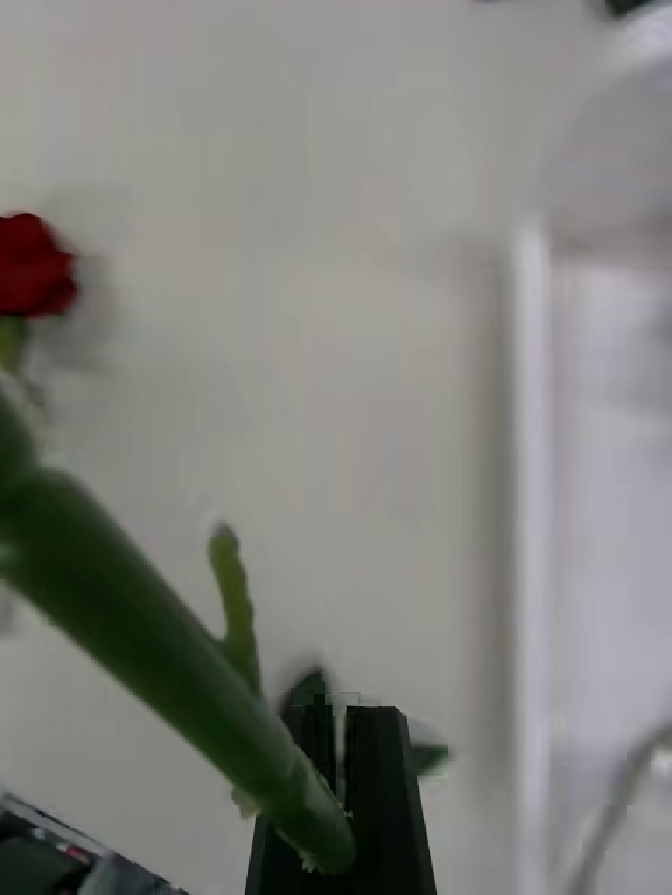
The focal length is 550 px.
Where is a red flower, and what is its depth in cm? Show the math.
Position in the image: (31, 269)
Opposite edges: (38, 217), (38, 316)
Size in the image = 316 - 217 = 99 px
True size ≈ 6.4 cm
Depth = focal length · true size / size in the image = 550 · 6.4 / 99 = 35.6 cm
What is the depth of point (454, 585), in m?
0.302
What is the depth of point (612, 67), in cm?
25.3
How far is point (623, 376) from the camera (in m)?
0.255
